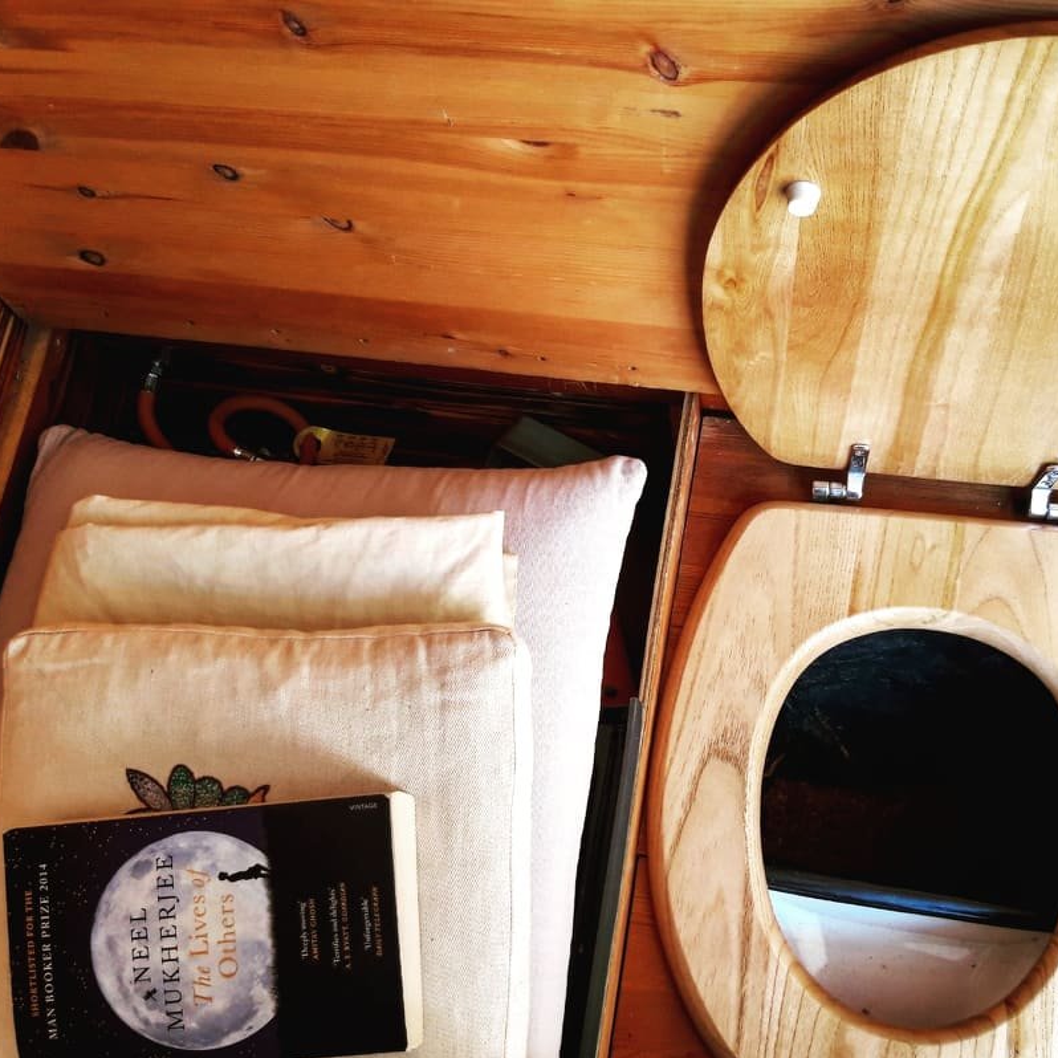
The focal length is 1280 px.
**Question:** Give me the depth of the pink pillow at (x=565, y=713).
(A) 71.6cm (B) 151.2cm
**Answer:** A

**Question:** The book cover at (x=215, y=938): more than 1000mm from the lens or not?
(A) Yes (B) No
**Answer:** B

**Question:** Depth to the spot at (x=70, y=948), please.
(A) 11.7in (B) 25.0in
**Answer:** B

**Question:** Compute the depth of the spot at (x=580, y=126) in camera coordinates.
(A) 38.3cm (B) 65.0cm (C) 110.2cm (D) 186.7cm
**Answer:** B

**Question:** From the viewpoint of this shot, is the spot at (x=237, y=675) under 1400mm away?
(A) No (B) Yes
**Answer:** B

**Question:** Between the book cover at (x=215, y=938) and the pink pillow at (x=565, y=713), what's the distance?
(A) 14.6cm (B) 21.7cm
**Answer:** B

